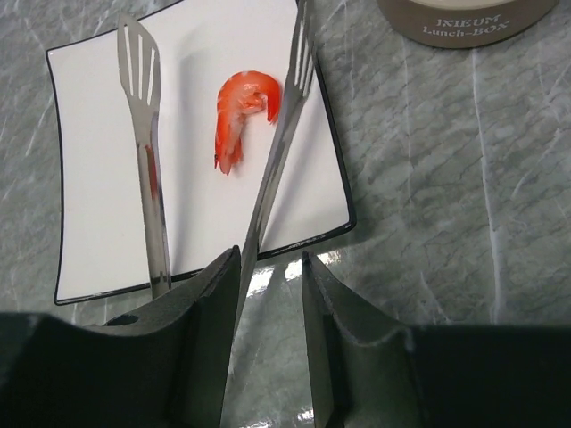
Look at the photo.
> I'm checking: pixel x=469, y=167 further than 10cm from the camera?
Yes
> Can you estimate how far pixel x=128, y=161 is from pixel x=39, y=262? Answer in centimetres. Round it.
12
> Which object has the greater depth, pixel x=180, y=204 or pixel x=542, y=176?
pixel x=180, y=204
> Distance, pixel x=191, y=120 to pixel x=542, y=176? Answer in centimetres. Round it.
22
> does pixel x=255, y=329 sit further than 17cm away from the lens
Yes
> Say the depth of pixel x=39, y=262. Answer in centimetres. Round it.
28
> What is the direct line distance between pixel x=255, y=329 and pixel x=469, y=167? Answer in centimetres. Round it.
16
> How far is pixel x=128, y=161 from me, looking through this camera? Answer in centimetres. Round it.
26
